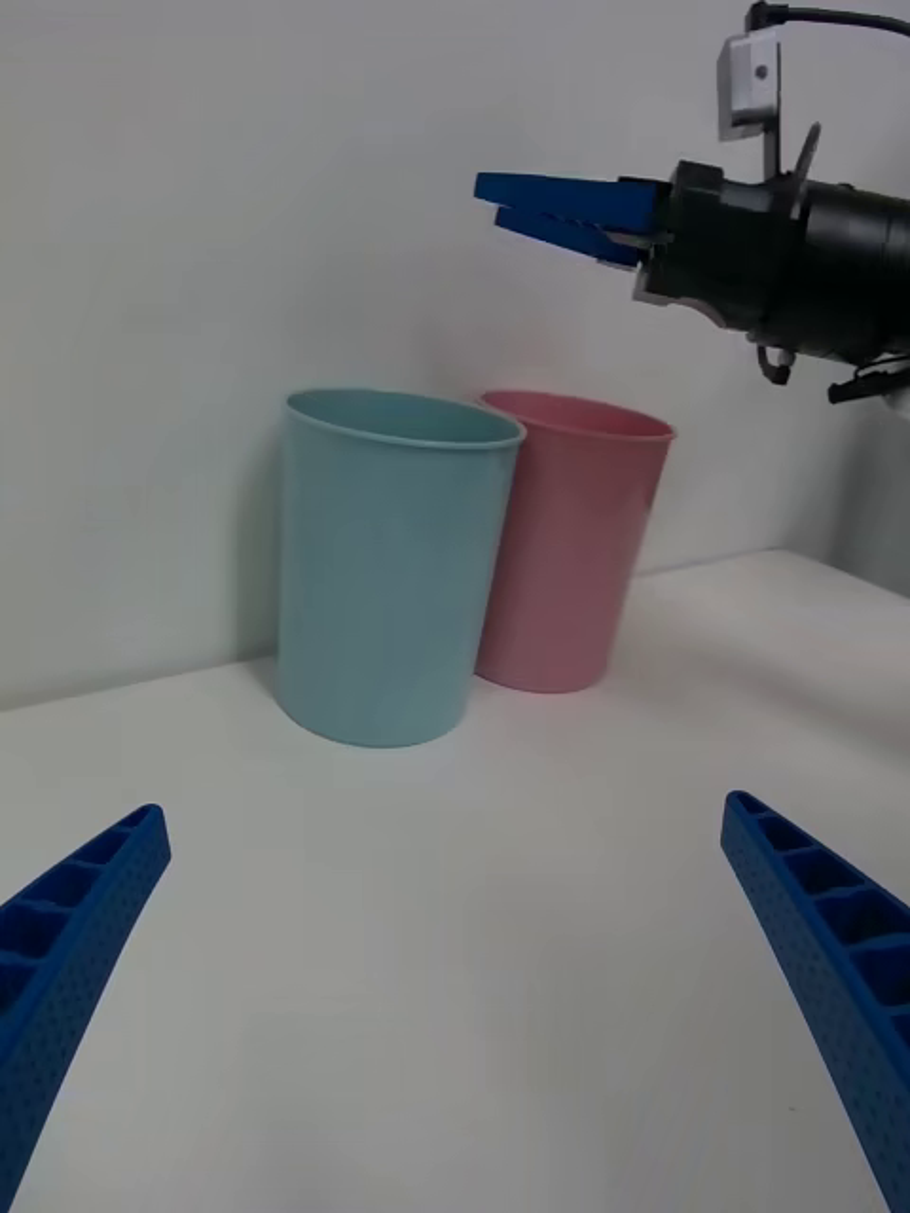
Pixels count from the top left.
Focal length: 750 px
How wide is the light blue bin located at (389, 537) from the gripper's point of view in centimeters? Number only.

14

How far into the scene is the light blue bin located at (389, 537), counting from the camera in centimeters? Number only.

44

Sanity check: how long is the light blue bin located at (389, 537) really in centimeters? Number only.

26

